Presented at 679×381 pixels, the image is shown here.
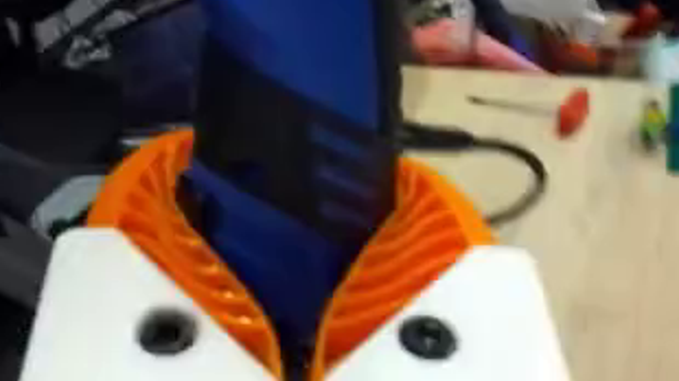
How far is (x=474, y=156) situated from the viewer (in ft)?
2.68

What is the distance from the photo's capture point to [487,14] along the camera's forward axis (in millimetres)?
1104

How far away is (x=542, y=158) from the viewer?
80.3cm

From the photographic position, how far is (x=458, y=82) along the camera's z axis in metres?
0.93

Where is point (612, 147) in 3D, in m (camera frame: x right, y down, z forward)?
(0.263, -0.043, 0.802)

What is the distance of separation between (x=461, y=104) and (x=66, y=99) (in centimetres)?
126.3

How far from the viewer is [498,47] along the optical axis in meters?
1.06

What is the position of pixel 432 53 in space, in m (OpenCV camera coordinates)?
(0.122, -0.182, 1.061)

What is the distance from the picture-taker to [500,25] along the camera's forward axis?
1.10m

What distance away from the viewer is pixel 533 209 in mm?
746

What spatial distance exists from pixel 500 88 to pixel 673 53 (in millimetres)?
213

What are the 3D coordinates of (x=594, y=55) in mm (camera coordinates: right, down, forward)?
(329, -176, 1058)

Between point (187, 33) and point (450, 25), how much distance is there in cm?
38.8

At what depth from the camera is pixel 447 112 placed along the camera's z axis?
2.909ft

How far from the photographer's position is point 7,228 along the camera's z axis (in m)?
0.52

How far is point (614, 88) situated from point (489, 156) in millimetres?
178
